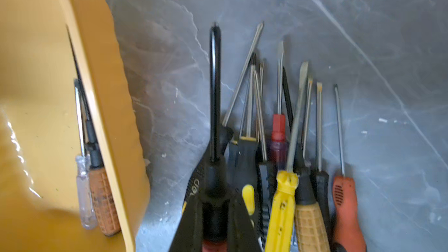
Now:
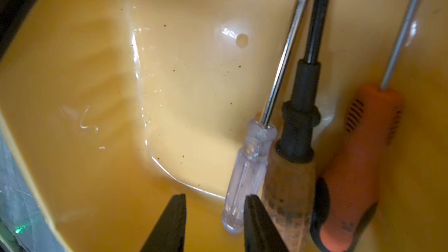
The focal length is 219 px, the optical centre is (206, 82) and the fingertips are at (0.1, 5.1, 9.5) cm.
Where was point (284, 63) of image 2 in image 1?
[81, 123]
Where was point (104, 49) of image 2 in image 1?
out of view
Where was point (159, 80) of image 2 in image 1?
[29, 144]
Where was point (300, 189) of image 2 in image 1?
[100, 182]
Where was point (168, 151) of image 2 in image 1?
[47, 190]
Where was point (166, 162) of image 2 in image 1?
[47, 198]
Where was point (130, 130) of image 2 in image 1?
[16, 180]
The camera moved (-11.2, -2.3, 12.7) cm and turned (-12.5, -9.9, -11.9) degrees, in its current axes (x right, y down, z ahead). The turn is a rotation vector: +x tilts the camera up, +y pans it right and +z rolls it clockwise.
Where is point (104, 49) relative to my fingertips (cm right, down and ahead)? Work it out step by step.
Same point in image 1: out of view, so can't triangulate
Estimated depth ≈ 11.8 cm
Right of the camera = (x − centre x) × depth / focal length = (104 − 206) × 11.8 / 219 = -5.5 cm
Down from the camera = (y − centre y) × depth / focal length = (49 − 82) × 11.8 / 219 = -1.8 cm
From the fingertips = (right, down, depth) − fingertips = (-5.5, -1.8, 11.8) − (0.1, 5.1, 9.5) = (-5.6, -6.9, 2.3) cm
Between the fingers? no
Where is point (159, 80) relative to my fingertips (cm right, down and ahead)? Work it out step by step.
Same point in image 1: (29, 144)
Lens distortion: small
Corrected for the turn = (29, 144) rotated by (12.5, 9.9, 11.9) degrees = (84, 62)
Shift in x = 84 − 159 = -75 px
Pixels from centre = 84 − 206 = -122 px
Depth = (focal length × move right − pixels from centre × move ahead) / shift = (219 × (-11.2) − (-122) × 12.7) / (-75) = (-2452.8 − (-1549.4)) / (-75) = -903.4 / (-75) = 12.0 cm
Right of the camera = (x − centre x) × depth / focal length = (159 − 206) × 12.0 / 219 = -2.6 cm
Down from the camera = (y − centre y) × depth / focal length = (80 − 82) × 12.0 / 219 = -0.1 cm
From the fingertips = (right, down, depth) − fingertips = (-2.6, -0.1, 12.0) − (0.1, 5.1, 9.5) = (-2.7, -5.2, 2.5) cm
Between the fingers? no
